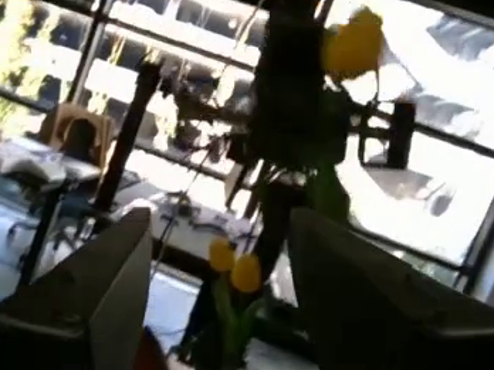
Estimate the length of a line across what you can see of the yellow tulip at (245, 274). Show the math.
Actual span ≈ 5.4 cm
Opposite edges: (245, 254), (245, 292)
Span in pixels = 292 − 254 = 38 px
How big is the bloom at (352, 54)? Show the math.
Actual span ≈ 4.7 cm
Opposite edges: (352, 16), (352, 78)
Span in pixels = 78 − 16 = 62 px
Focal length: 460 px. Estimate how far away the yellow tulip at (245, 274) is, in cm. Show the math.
Depth = focal length × actual span / span in pixels = 460 × 5.4 / 38 = 65.4 cm
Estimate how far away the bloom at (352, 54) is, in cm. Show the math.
Depth = focal length × actual span / span in pixels = 460 × 4.7 / 62 = 34.9 cm
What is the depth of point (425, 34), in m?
3.243
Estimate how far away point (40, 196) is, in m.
2.160
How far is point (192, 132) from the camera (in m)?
0.346
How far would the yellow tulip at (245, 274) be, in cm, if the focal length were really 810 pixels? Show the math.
Depth = focal length × actual span / span in pixels = 810 × 5.4 / 38 = 115.1 cm
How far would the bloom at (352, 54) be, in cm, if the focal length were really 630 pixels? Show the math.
Depth = focal length × actual span / span in pixels = 630 × 4.7 / 62 = 47.8 cm
